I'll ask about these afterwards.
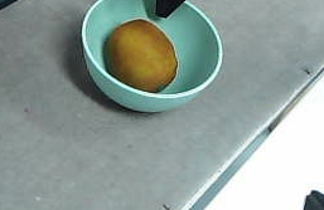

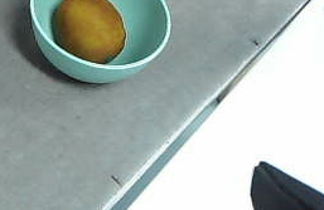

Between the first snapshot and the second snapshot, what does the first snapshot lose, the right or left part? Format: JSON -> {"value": "right"}
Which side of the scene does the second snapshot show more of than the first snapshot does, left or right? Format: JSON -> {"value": "right"}
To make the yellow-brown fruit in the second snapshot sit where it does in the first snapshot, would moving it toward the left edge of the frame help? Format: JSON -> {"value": "no"}
